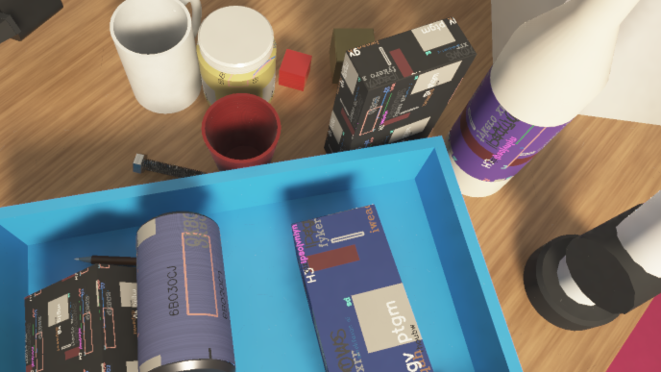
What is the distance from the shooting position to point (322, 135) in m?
0.59

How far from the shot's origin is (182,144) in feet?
1.86

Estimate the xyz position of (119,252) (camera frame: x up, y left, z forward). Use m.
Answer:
(-0.062, 0.197, 0.515)

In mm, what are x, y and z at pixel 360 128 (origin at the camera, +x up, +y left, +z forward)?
(49, -25, 474)

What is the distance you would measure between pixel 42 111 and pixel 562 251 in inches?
20.86

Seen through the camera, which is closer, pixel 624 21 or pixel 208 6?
pixel 624 21

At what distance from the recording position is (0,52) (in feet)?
1.92

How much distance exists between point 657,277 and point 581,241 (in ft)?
0.18

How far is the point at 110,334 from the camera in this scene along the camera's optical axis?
0.39m

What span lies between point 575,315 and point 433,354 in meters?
0.13

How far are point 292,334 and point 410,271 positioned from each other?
0.13 m

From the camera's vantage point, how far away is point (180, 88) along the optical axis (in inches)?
21.57

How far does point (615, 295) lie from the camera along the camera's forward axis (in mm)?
441

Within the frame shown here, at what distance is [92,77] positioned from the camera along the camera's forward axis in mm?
585

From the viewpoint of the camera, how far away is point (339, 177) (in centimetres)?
52.8
